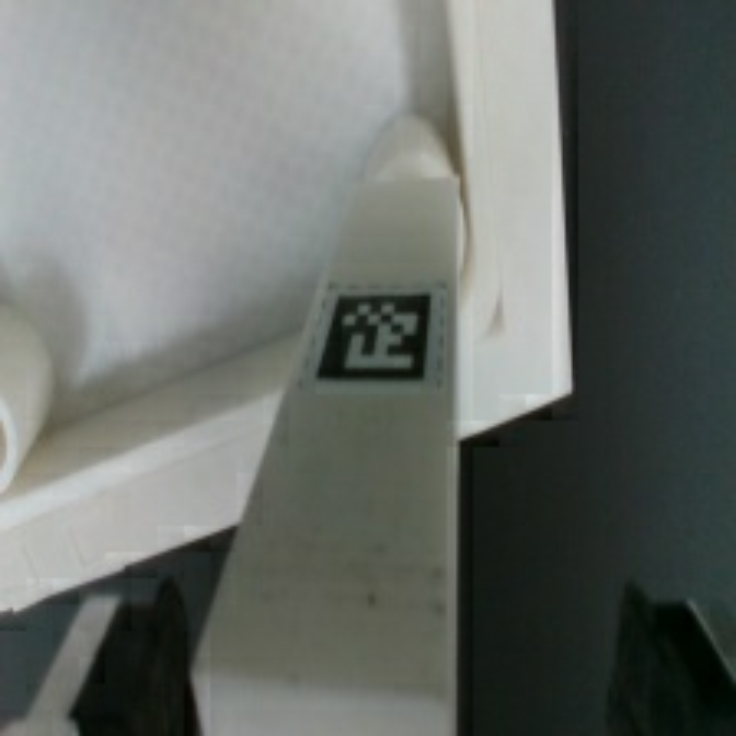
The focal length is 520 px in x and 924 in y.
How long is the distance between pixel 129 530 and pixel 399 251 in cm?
13.6

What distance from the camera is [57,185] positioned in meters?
0.192

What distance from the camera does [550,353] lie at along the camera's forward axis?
0.175 metres

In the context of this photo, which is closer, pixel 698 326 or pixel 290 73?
pixel 290 73

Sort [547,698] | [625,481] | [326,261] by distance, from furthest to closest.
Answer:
[547,698] → [625,481] → [326,261]

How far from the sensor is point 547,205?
0.528ft

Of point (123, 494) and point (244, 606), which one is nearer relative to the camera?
point (244, 606)

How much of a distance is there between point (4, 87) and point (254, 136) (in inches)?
3.45

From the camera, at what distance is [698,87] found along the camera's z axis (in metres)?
0.179

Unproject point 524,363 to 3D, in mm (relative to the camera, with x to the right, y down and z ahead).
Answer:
(51, 0, 176)

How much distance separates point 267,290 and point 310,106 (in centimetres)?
4.4

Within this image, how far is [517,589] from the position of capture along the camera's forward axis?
241mm

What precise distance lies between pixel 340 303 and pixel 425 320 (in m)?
0.020

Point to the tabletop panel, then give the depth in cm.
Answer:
(149, 297), 20.3 cm

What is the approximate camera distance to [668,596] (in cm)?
24.0

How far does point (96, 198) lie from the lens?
192 millimetres

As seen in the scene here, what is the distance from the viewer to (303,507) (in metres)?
0.082

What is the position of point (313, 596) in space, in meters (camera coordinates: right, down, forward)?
(-0.008, 0.018, 0.072)
